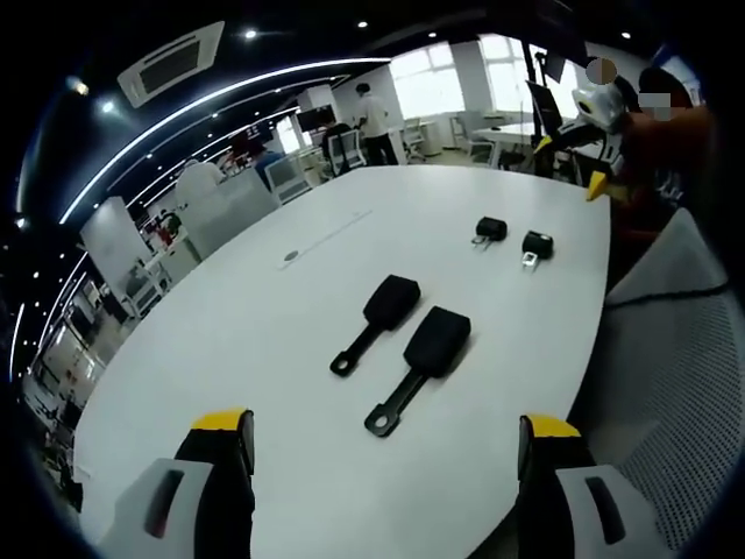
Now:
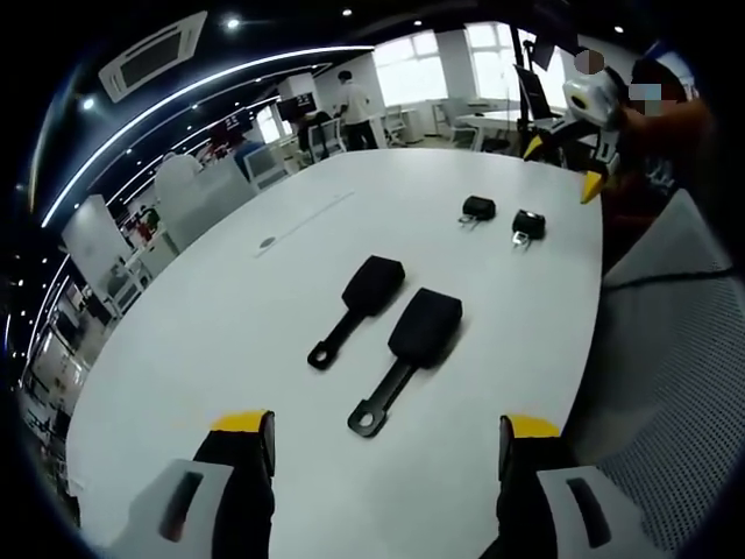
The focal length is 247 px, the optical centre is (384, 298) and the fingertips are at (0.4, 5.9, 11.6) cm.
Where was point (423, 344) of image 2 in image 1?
[434, 356]
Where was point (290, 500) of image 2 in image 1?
[305, 494]
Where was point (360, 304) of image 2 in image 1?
[379, 319]
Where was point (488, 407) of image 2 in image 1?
[495, 414]
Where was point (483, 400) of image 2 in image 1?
[491, 407]
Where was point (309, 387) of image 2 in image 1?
[329, 392]
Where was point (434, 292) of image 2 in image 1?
[446, 310]
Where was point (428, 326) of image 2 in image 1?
[440, 341]
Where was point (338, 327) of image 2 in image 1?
[358, 339]
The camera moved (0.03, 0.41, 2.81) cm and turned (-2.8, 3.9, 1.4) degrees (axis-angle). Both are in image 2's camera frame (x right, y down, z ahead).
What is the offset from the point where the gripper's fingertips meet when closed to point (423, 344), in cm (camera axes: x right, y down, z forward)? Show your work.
Same point in image 1: (434, 356)
Lens distortion: small
With the camera's turn undone = (434, 356) rotated by (2.8, -3.9, -1.4) degrees = (418, 342)
Parallax in x = 418 - 423 = -5 px, too small to triangulate
Depth ≈ 21.8 cm
Right of the camera = (x - centre x) * depth / focal length = (423 - 384) * 21.8 / 247 = 3.4 cm
Down from the camera = (y - centre y) * depth / focal length = (344 - 298) * 21.8 / 247 = 4.1 cm
From the fingertips = (right, down, depth) - fingertips = (3.4, 4.1, 21.8) - (0.4, 5.9, 11.6) = (3.0, -1.8, 10.2) cm
If I closed now, would that point be between the fingertips? no
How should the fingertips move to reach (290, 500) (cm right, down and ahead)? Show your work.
Same point in image 1: (305, 494)
Lens distortion: too large to triangulate
Depth ≈ 15.5 cm
Right of the camera ≈ -8.5 cm
Down from the camera ≈ 18.2 cm
From the fingertips = (right, down, depth) - fingertips = (-8.5, 18.2, 15.5) - (0.4, 5.9, 11.6) = (-8.9, 12.3, 3.9) cm
If I closed now, would that point be between the fingertips? no
